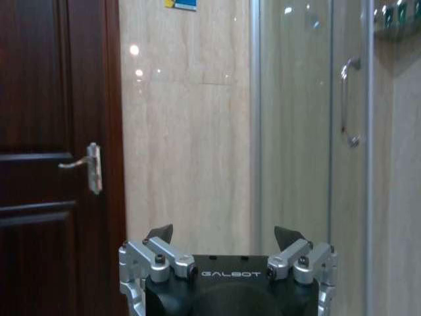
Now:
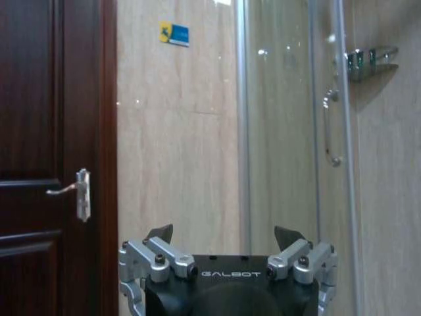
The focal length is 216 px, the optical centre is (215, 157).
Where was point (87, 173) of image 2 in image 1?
[97, 147]
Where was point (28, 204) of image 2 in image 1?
[44, 176]
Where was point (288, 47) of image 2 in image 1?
[308, 6]
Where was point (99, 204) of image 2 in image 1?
[107, 178]
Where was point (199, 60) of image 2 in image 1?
[208, 25]
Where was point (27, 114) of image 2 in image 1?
[38, 90]
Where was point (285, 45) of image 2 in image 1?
[305, 4]
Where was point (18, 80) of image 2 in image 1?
[28, 55]
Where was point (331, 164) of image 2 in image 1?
[348, 144]
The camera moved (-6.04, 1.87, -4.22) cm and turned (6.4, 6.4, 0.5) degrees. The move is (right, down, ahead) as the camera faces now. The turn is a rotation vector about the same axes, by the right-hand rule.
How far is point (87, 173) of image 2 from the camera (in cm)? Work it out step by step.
Same point in image 1: (97, 147)
Lens distortion: small
Corrected for the turn = (97, 147) rotated by (-6.4, -6.4, -0.5) degrees = (63, 173)
Shift in x = 63 - 87 = -24 px
Pixels from centre = 63 - 215 = -152 px
Depth = (focal length * move right - pixels from centre * move ahead) / shift = (216 * (-6.04) - (-152) * (-4.22)) / (-24) = (-1304.64 - 641.44) / (-24) = -1946.08 / (-24) = 81.1 cm
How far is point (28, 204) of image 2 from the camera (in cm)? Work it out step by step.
Same point in image 1: (44, 176)
Lens distortion: small, but non-square pixels can throw off triangulation
Depth by eye ~ 73.3 cm
